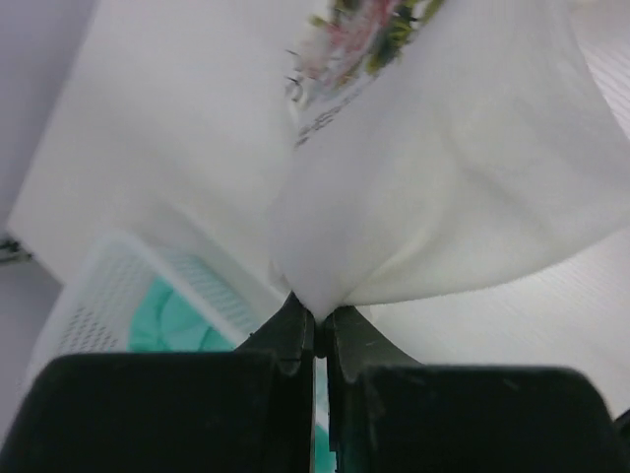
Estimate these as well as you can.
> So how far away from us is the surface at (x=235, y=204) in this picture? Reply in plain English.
The surface at (x=235, y=204) is at a depth of 43.0 cm.
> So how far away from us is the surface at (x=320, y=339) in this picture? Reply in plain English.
The surface at (x=320, y=339) is at a depth of 9.5 cm.
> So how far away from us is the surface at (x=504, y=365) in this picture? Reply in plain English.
The surface at (x=504, y=365) is at a depth of 3.3 cm.
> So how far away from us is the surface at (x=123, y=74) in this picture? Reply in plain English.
The surface at (x=123, y=74) is at a depth of 44.9 cm.
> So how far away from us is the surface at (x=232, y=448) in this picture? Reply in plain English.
The surface at (x=232, y=448) is at a depth of 3.0 cm.
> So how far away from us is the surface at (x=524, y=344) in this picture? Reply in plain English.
The surface at (x=524, y=344) is at a depth of 35.9 cm.
